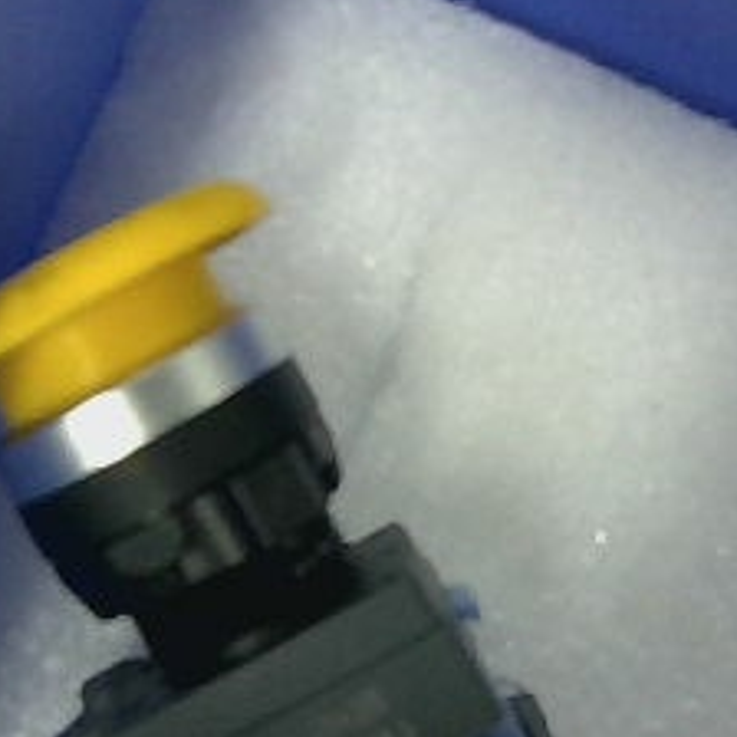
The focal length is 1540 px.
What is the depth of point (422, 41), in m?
0.18
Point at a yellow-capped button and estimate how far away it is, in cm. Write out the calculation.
Location: (120, 297)
Edges: (54, 253), (123, 377)
Size in the image = √((123 − 54)² + (377 − 253)²) = 142 px
Real size ≈ 1.2 cm
Distance = focal length × real size ÷ size in the image = 1540 × 1.2 ÷ 142 = 13.0 cm
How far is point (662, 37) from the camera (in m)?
0.17
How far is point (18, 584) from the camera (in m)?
0.18
